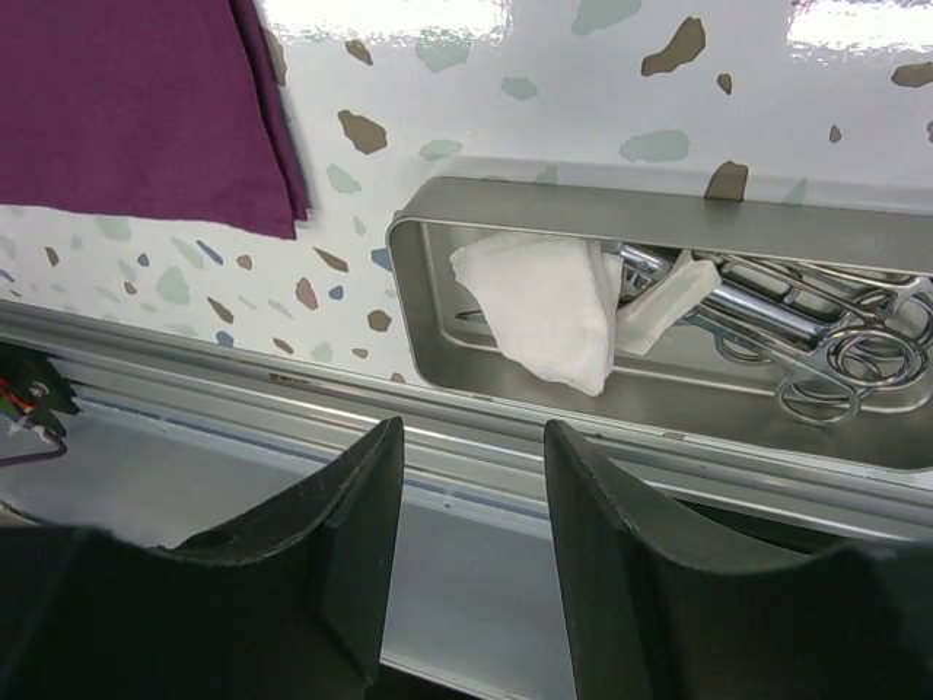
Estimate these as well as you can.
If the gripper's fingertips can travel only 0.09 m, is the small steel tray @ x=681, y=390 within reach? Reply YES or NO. NO
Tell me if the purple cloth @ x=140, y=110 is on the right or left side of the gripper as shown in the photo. left
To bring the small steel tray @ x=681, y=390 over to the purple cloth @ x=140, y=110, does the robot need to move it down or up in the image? up
